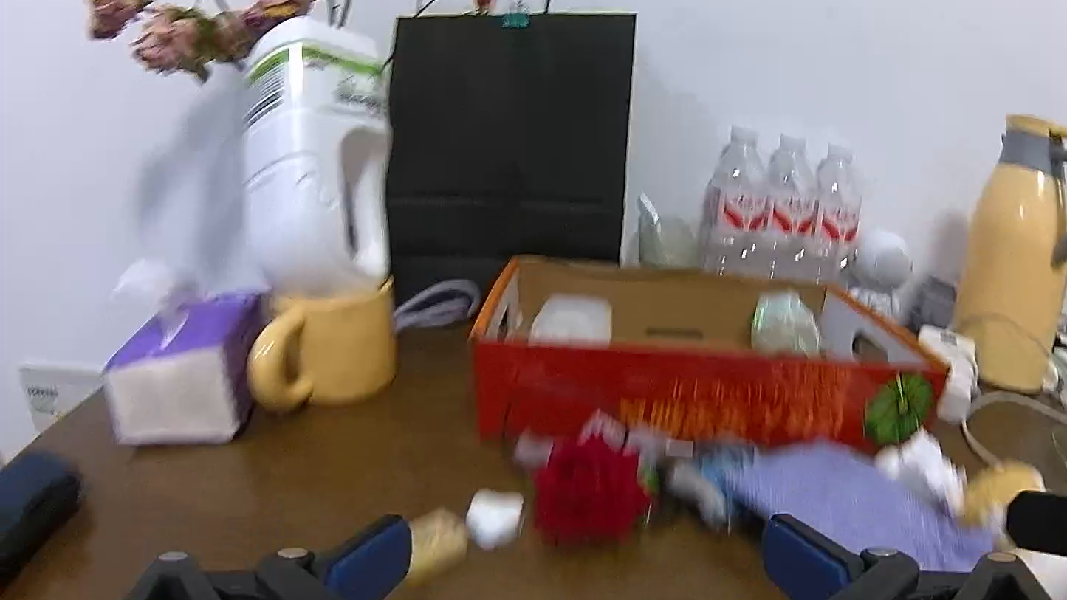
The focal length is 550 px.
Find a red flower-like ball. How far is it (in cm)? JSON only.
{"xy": [591, 499], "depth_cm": 25.0}
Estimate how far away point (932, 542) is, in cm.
21.1
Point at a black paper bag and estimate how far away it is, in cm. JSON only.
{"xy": [514, 141], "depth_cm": 50.3}
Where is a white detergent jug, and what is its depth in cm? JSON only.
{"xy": [318, 148], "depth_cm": 31.4}
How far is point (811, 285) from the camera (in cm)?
52.6
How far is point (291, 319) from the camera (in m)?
0.334
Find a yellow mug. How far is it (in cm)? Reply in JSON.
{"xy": [333, 351], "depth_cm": 36.0}
